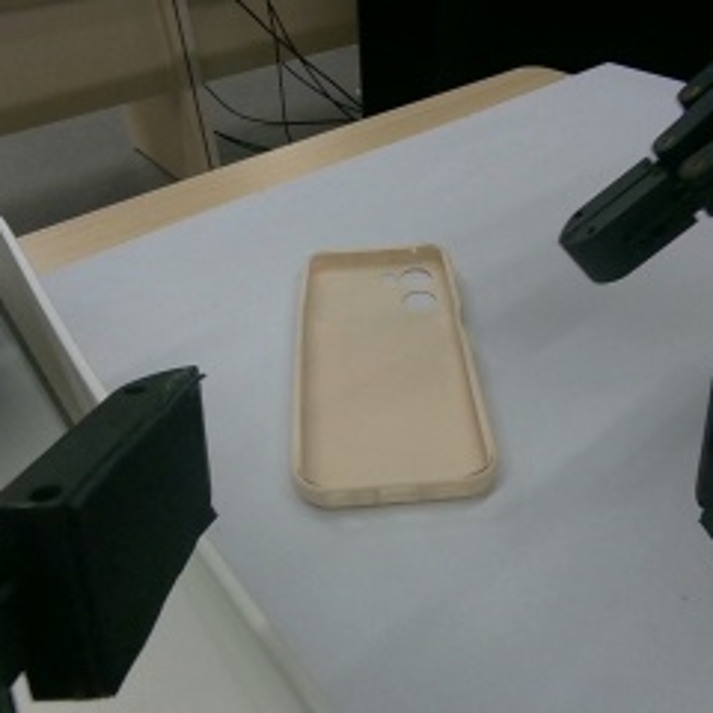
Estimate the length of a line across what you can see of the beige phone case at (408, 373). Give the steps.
Physical size ≈ 8.3 cm
Edge pixels: (295, 383), (472, 368)
Apparent size = √((472 − 295)² + (383 − 368)²) = 178 px
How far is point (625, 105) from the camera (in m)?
0.554
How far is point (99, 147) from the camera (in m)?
2.158
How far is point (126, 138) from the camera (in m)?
2.197
